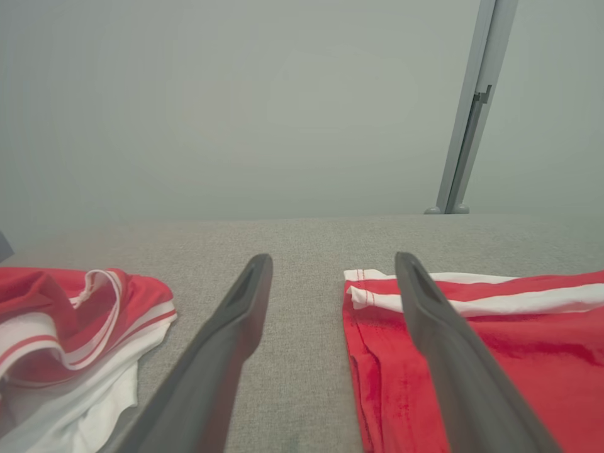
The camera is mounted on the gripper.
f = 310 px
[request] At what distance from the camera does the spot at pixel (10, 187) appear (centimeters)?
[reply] 63.3
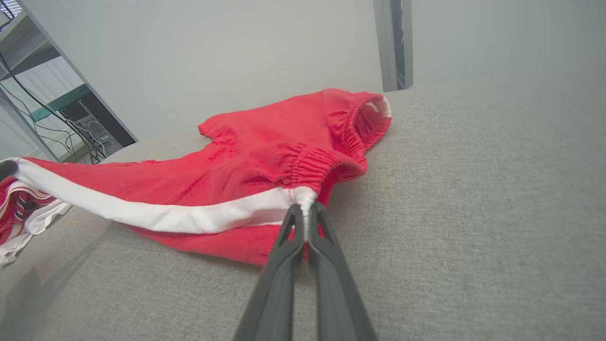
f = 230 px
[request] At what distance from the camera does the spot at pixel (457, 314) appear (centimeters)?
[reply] 10.4
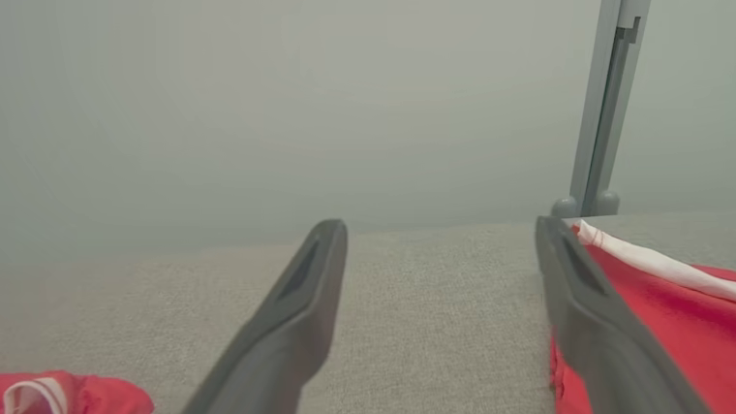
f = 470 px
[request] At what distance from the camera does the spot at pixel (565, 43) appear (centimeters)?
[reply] 58.1
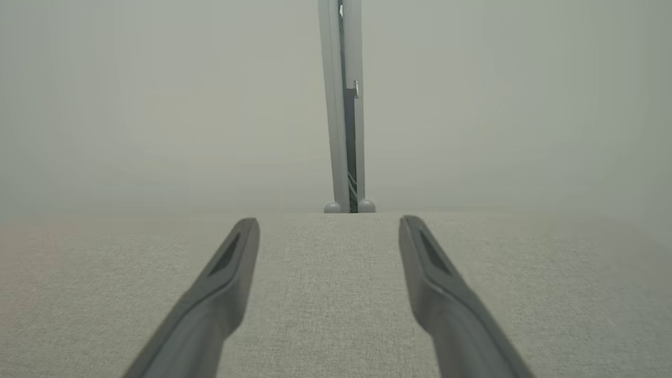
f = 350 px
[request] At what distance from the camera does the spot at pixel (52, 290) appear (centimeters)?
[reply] 34.6
